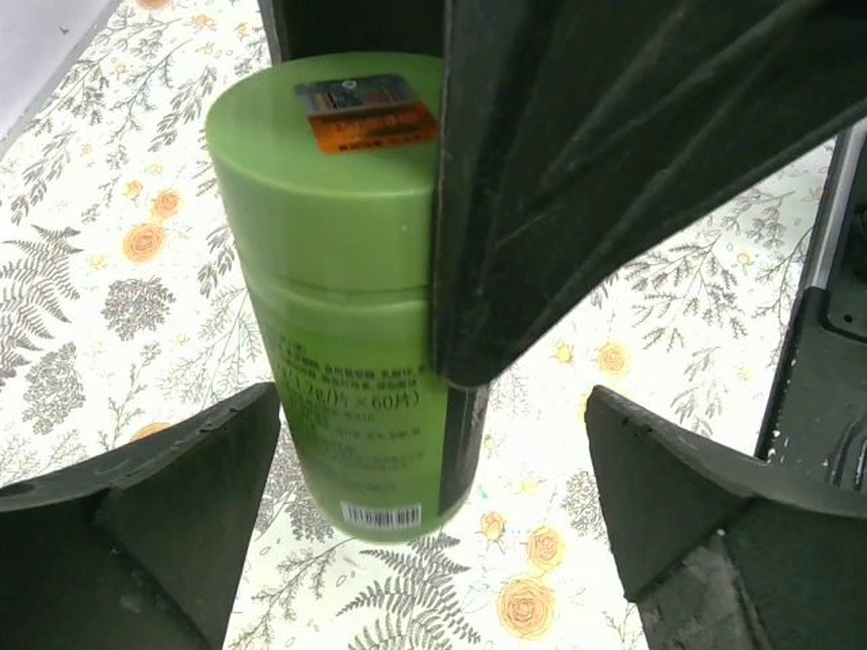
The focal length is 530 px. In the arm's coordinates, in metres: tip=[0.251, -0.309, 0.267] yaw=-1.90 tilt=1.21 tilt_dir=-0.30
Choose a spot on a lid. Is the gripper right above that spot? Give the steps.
Lid: pixel (327, 190)
Spot straight below the gripper: (428, 398)
Offset right in the picture ≈ -0.006 m
Offset up in the picture ≈ 0.004 m
Picture right, in the arm's axes = (cos(yaw), sin(yaw)) = (cos(-1.90), sin(-1.90)) = (-0.323, -0.946)
Picture up, in the arm's axes = (-sin(yaw), cos(yaw)) = (0.946, -0.323)
Move = offset right × picture right + offset up × picture up = -0.006 × (-0.323, -0.946) + 0.004 × (0.946, -0.323) = (0.006, 0.004) m
Goal = tip + move = (0.251, -0.309) + (0.006, 0.004) = (0.257, -0.305) m
Distance to move = √(0.006² + 0.004²) = 0.007 m
Lined up (within 0.02 m)? 0.007 < 0.02, so yes
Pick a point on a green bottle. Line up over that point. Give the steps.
Green bottle: pixel (323, 141)
Spot straight below the gripper: (428, 398)
Offset right in the picture ≈ -0.007 m
Offset up in the picture ≈ 0.015 m
Picture right, in the arm's axes = (cos(yaw), sin(yaw)) = (cos(-1.90), sin(-1.90)) = (-0.323, -0.946)
Picture up, in the arm's axes = (-sin(yaw), cos(yaw)) = (0.946, -0.323)
Move = offset right × picture right + offset up × picture up = -0.007 × (-0.323, -0.946) + 0.015 × (0.946, -0.323) = (0.016, 0.002) m
Goal = tip + move = (0.251, -0.309) + (0.016, 0.002) = (0.267, -0.307) m
Distance to move = √(0.016² + 0.002²) = 0.016 m
Lined up to begin with (within 0.02 m)? 0.016 < 0.02, so yes
